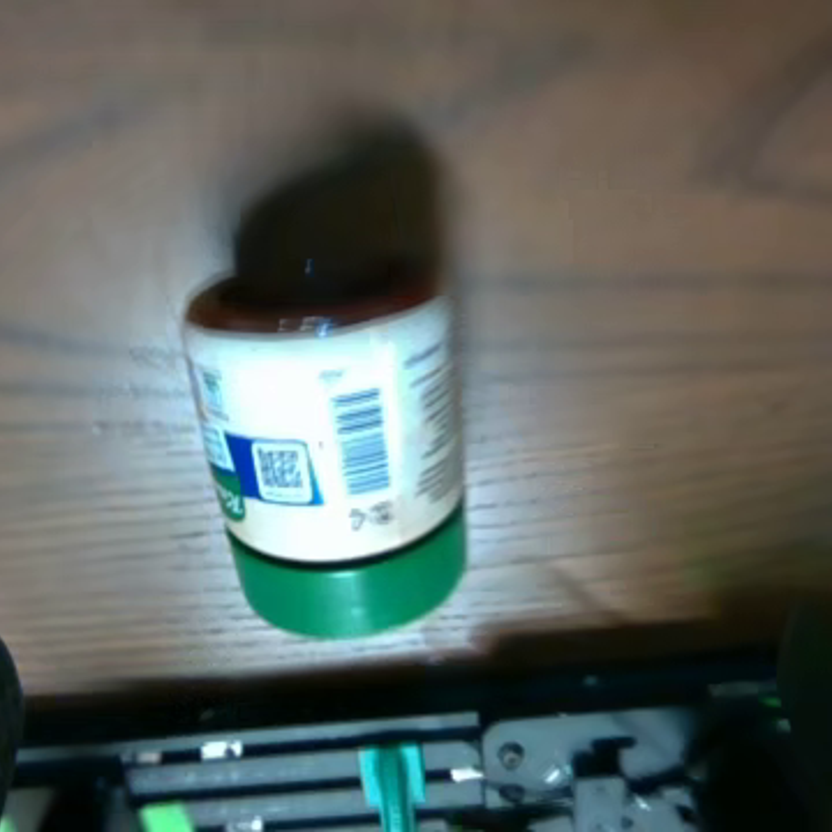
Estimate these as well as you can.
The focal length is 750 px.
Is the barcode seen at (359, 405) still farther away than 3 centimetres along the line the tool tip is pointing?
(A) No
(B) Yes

B

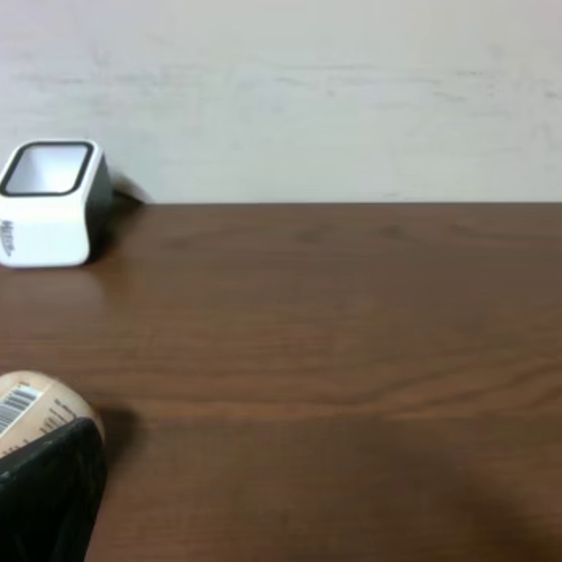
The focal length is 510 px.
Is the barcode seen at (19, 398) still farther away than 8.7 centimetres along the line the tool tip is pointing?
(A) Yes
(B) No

A

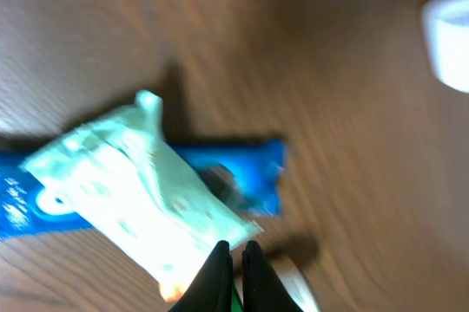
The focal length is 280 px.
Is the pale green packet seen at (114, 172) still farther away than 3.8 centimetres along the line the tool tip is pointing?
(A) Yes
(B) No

A

